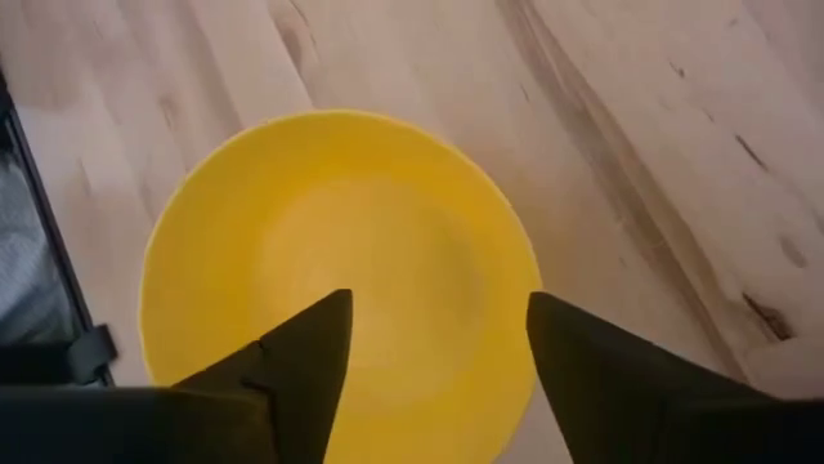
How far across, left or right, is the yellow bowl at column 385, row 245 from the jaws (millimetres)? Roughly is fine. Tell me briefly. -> 20 millimeters left or so.
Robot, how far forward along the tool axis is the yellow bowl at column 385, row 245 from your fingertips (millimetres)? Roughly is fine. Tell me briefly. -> 63 millimeters ahead.
